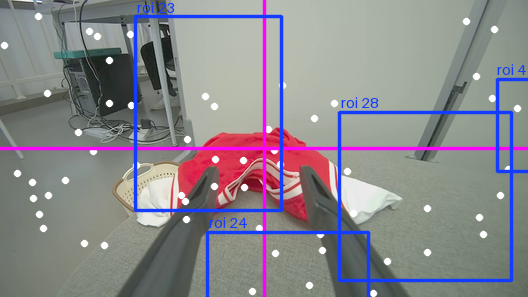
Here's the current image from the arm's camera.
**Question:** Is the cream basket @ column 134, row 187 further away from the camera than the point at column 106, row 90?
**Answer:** no

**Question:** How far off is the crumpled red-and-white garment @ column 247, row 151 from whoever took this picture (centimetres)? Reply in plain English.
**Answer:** 34.0 cm or so.

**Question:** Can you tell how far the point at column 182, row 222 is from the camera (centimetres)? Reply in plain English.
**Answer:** It's about 7.1 cm away.

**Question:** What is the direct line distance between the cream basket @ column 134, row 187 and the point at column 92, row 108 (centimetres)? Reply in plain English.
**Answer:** I get 142.8 cm.

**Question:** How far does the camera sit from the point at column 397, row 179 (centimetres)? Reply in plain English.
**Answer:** It's 34.6 cm away.

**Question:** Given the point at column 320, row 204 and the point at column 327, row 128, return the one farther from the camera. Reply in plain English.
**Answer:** The point at column 327, row 128 sits farther back.

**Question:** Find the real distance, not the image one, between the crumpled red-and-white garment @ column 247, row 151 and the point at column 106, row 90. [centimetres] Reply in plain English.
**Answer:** About 197.3 cm apart.

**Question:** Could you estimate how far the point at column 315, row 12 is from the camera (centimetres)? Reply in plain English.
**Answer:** About 61.9 cm from the camera.

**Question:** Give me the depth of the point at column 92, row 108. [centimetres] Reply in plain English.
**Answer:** I'd estimate 165.2 cm.

